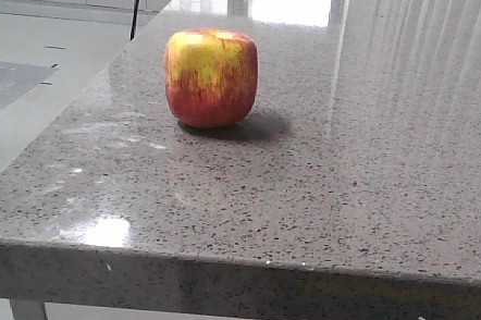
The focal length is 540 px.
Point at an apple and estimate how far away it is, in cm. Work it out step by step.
Position in the image: (212, 77)
Opposite edges: (165, 78), (257, 78)
Span in pixels = 257 - 165 = 92 px
Real span: about 6.4 cm
Depth = focal length * real span / span in pixels = 540 * 6.4 / 92 = 37.6 cm
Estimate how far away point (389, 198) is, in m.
0.340
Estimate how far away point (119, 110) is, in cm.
42.0
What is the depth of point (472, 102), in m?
0.507
